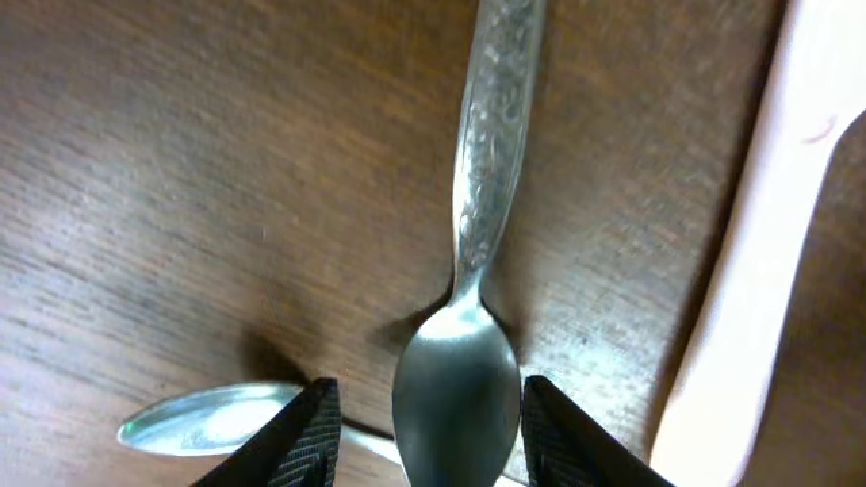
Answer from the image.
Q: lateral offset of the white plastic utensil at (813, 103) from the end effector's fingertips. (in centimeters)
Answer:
right by 6
